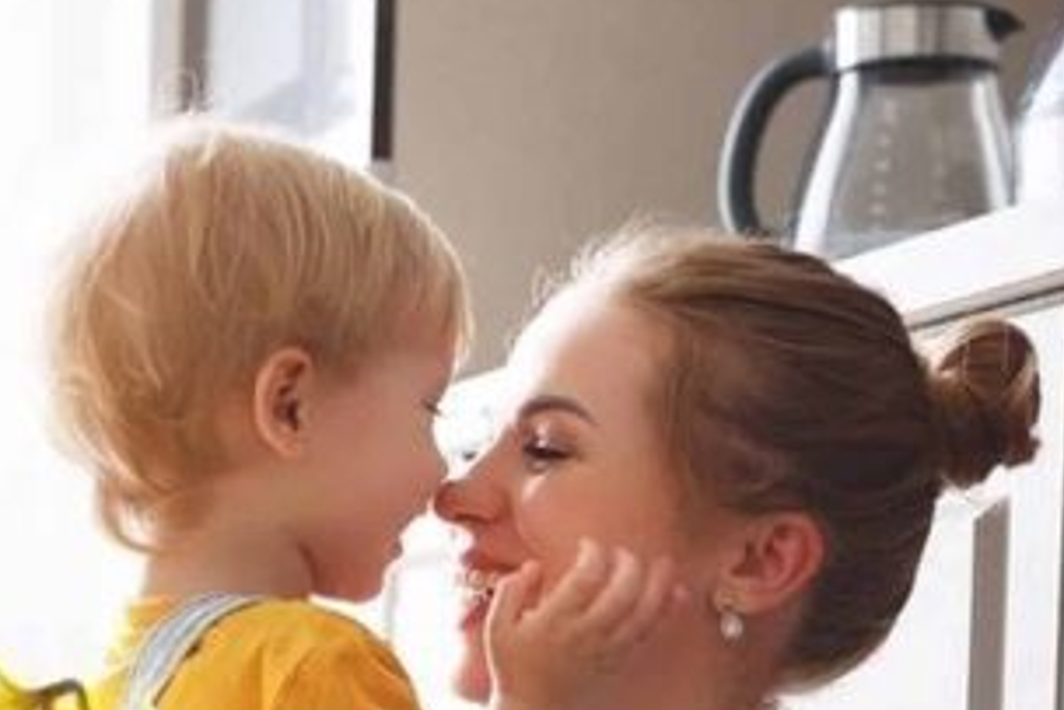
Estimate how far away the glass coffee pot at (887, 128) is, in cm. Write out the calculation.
Edge pixels: (720, 145), (1013, 145)
Physical size ≈ 21.0 cm
Size in pixels = 1013 − 720 = 293 px
Focal length ≈ 3150 px
Distance from the camera = focal length × physical size / size in pixels = 3150 × 21.0 / 293 = 225.8 cm
